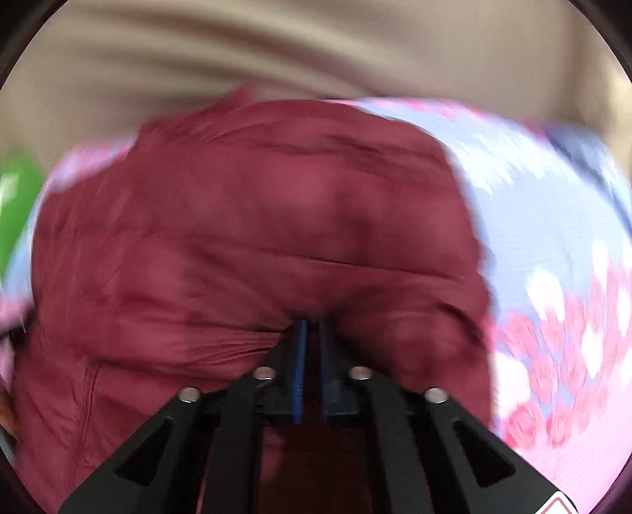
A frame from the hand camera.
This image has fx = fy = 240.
I'm checking: the spot at pixel x=509, y=182 further than 10 centimetres from the camera? Answer yes or no. Answer: yes
I'm checking: the spot at pixel x=255, y=381 further than 20 centimetres from the camera? Answer yes or no. Answer: no
I'm checking: the spot at pixel x=216, y=330 further than 30 centimetres from the camera? Answer yes or no. Answer: no
I'm checking: the spot at pixel x=348, y=138 further than 11 centimetres from the camera? Answer yes or no. Answer: yes
I'm checking: the spot at pixel x=311, y=284 further than 9 centimetres from the camera? Answer yes or no. Answer: yes
